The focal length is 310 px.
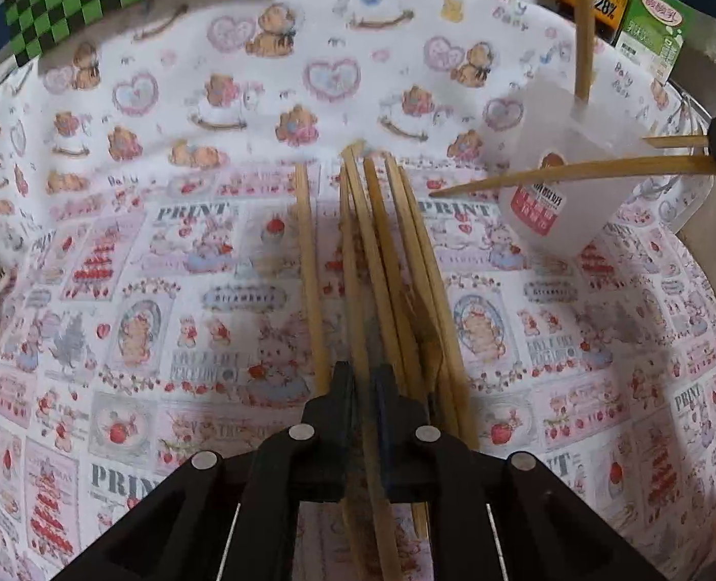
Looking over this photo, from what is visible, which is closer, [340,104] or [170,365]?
[170,365]

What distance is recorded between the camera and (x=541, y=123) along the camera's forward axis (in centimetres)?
13.2

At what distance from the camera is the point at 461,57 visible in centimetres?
15.4

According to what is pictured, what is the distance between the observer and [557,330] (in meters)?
0.149

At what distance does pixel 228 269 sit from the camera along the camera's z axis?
0.157m

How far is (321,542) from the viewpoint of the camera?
0.090 metres

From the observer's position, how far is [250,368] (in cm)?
12.8

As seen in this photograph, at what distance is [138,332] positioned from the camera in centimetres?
13.1

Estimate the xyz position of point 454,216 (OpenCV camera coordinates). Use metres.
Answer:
(0.062, -0.048, 0.191)

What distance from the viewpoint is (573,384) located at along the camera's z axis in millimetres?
131

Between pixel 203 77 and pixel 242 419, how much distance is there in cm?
19.4

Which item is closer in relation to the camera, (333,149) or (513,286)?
(513,286)

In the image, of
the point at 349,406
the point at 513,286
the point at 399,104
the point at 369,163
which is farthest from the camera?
the point at 369,163

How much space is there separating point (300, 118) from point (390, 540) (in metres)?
0.237

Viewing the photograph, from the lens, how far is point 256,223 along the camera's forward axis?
0.578 feet

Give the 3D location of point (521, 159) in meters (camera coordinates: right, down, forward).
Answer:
(0.102, -0.082, 0.164)

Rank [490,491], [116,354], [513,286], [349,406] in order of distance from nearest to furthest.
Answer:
[490,491] → [349,406] → [116,354] → [513,286]

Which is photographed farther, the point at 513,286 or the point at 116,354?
the point at 513,286

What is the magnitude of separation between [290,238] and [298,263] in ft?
0.063

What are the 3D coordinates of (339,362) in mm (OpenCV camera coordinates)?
(-7, 28, 118)

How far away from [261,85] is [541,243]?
206mm

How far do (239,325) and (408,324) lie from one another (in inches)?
3.10

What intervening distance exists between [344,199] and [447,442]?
15.7cm
